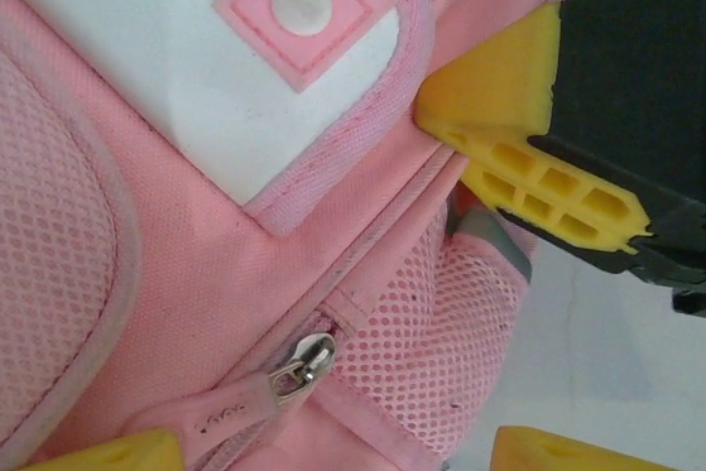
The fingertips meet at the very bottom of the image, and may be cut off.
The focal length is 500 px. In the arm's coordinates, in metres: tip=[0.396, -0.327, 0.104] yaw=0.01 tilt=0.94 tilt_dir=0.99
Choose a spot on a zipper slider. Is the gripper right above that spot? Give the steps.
Zipper slider: at (203, 419)
Where the gripper would land: (289, 448)
Gap right in the picture ≈ -0.023 m
Gap up in the picture ≈ 0.006 m
Picture right, in the arm's axes = (cos(yaw), sin(yaw)) = (cos(0.01), sin(0.01)) = (1.000, 0.010)
Picture up, in the arm's axes = (-sin(yaw), cos(yaw)) = (-0.010, 1.000)
Move = gap right * picture right + gap up * picture up = -0.023 * (1.000, 0.010) + 0.006 * (-0.010, 1.000) = (-0.023, 0.006) m
New position = tip + move = (0.396, -0.327) + (-0.023, 0.006) = (0.373, -0.321) m
Length of the move = sqrt((-0.023)^2 + 0.006^2) = 0.024 m
Lined up (within 0.02 m)? 0.024 >= 0.02, so no
